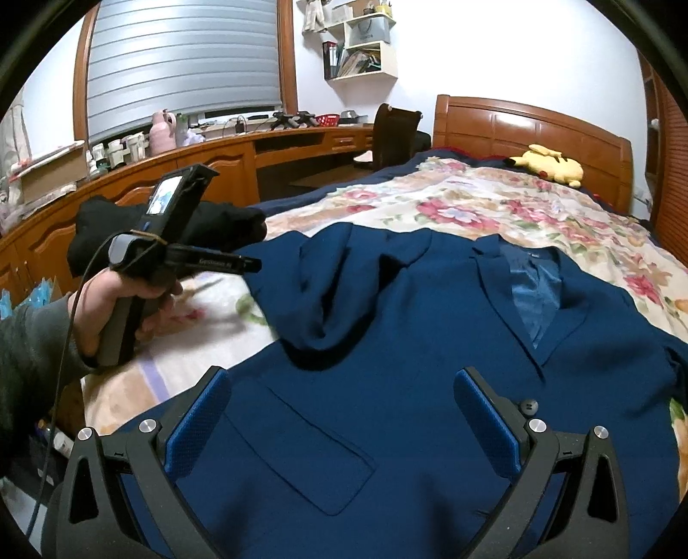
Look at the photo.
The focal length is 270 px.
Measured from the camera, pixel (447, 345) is 23.2cm away.
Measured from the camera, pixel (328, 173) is 143.6cm away.
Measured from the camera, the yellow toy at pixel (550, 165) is 94.9cm away.
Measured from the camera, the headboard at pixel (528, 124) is 105.6cm away.
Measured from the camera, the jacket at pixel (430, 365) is 21.3cm away.
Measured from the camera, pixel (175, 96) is 96.6cm away.
